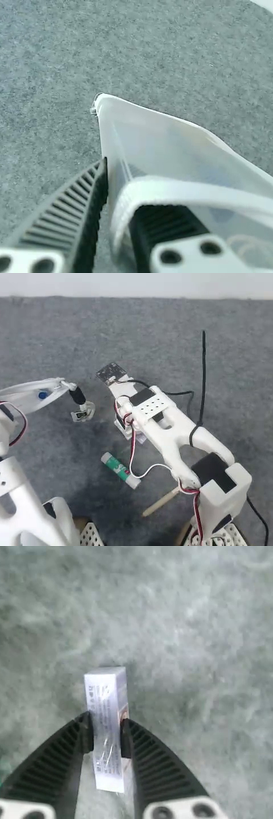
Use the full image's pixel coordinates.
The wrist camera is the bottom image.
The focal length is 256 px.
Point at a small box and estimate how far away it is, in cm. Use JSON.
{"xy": [104, 687], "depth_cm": 11.4}
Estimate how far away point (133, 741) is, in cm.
11.1
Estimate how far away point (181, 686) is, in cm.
13.3
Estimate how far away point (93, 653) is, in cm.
12.8
